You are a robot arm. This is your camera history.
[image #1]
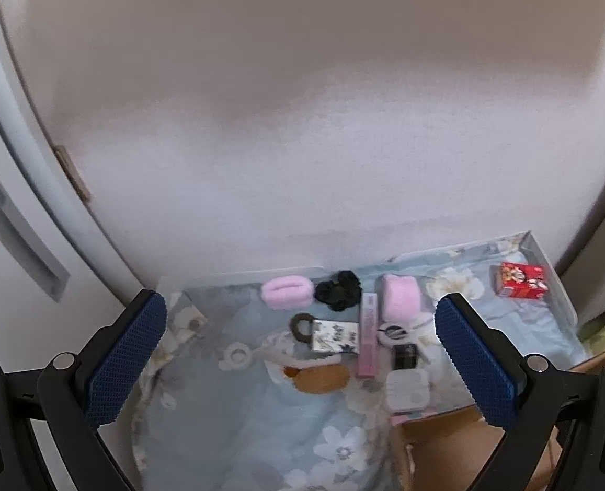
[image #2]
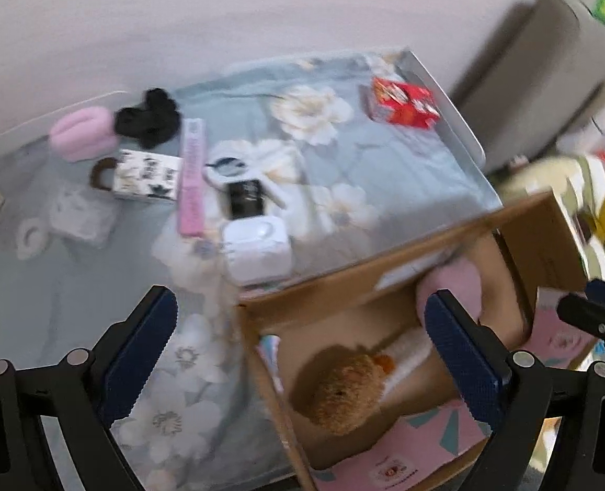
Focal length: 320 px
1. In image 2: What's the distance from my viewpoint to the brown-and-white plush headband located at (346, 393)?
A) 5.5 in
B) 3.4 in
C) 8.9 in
C
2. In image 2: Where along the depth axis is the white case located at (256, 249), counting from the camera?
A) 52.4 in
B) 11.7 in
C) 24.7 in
B
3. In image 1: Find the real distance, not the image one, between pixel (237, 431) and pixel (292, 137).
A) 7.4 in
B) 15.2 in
B
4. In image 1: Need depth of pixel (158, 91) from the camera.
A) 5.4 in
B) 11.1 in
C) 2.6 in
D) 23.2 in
B
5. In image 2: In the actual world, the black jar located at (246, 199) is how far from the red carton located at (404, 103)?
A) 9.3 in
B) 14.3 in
A
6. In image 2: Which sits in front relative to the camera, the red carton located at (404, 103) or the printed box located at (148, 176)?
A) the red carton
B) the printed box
B
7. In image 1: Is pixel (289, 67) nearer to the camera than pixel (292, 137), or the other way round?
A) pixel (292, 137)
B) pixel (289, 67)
B
